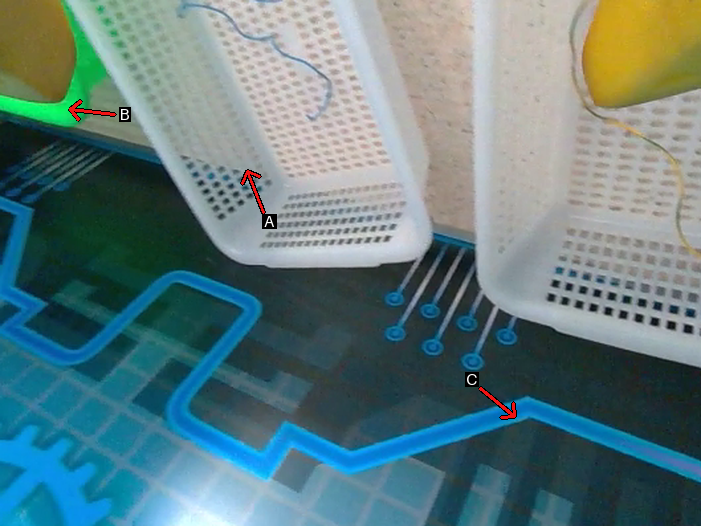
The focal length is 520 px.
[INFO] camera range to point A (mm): 570
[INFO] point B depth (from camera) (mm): 554
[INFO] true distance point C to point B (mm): 543
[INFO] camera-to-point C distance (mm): 408
